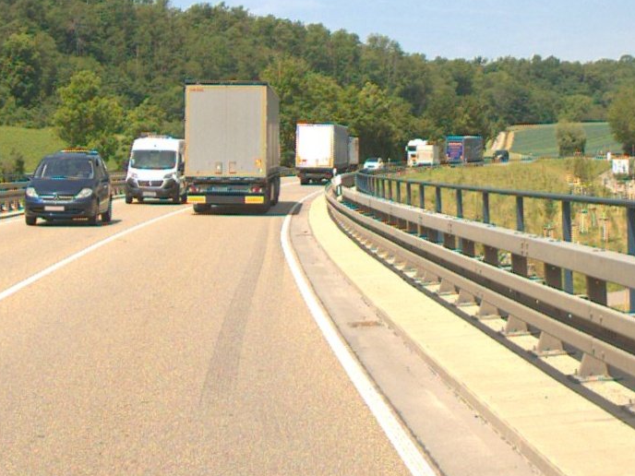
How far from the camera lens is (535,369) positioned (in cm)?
1033

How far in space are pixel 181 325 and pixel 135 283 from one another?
4774mm

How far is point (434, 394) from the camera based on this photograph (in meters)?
10.1

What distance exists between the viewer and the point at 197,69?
1764 inches

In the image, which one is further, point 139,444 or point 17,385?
point 17,385

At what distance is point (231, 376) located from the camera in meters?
10.7

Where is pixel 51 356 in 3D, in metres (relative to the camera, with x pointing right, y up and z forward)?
(-2.09, -0.89, 11.65)

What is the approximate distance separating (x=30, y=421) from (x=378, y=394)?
8.24 ft

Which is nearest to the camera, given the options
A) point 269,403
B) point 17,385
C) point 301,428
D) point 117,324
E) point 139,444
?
point 139,444

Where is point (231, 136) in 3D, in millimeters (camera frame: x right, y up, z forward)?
(-2609, 2922, 44995)

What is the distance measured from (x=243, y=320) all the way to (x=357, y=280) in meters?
4.50

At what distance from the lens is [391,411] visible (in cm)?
933

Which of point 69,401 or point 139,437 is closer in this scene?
point 139,437

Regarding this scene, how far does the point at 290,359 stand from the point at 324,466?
13.3ft

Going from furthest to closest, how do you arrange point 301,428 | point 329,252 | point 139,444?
point 329,252, point 301,428, point 139,444

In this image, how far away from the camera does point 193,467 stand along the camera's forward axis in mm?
7535

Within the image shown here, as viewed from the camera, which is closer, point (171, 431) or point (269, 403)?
point (171, 431)

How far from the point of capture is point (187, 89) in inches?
1756

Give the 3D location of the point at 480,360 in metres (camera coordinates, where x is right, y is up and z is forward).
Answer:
(1.17, -0.84, 10.90)

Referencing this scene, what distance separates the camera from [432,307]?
1478 cm

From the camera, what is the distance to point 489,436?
853cm

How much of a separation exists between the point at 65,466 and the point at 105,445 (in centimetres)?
61

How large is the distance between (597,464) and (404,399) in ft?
8.76
